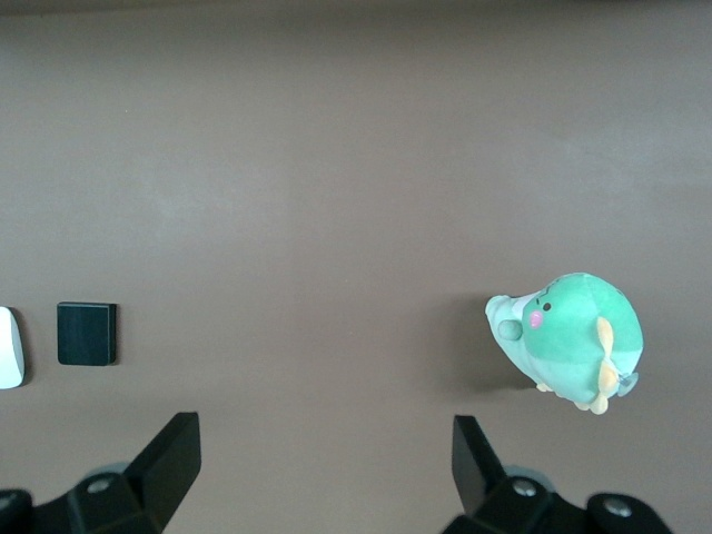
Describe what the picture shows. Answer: A green plush toy, a small black square object and a partly visible white object lie on a plain grayish-brown surface, with two black gripper fingers at the bottom edge.
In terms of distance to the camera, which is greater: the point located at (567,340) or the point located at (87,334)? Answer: point located at (87,334)
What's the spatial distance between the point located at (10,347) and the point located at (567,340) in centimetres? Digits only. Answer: 68.2
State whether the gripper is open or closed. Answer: The gripper is open.
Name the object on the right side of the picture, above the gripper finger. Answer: a green plush toy
